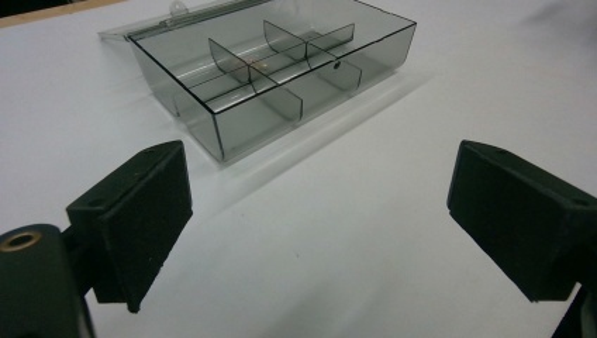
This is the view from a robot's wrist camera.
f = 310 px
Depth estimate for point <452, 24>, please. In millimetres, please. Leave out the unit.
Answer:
352
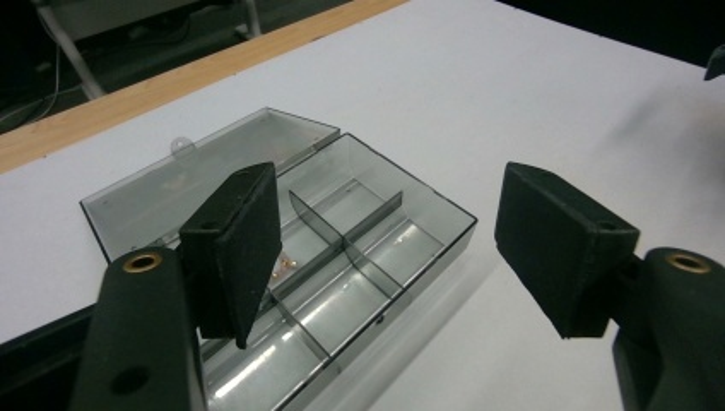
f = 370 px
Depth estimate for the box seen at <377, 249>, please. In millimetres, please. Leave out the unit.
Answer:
272
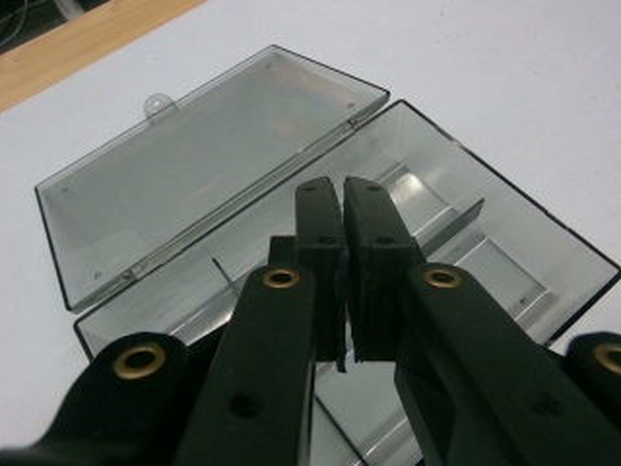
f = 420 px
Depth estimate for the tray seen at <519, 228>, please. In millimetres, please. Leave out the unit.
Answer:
194
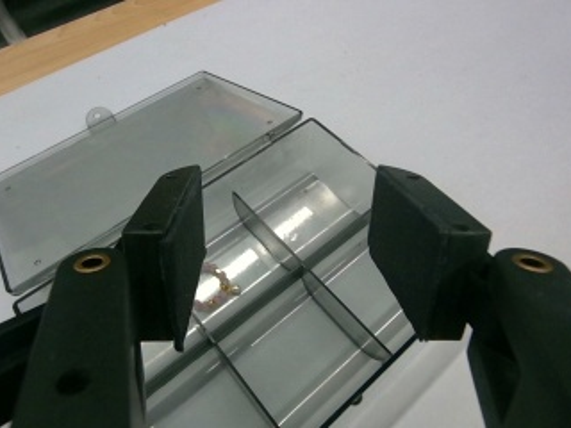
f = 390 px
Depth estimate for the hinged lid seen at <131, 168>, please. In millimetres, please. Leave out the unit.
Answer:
259
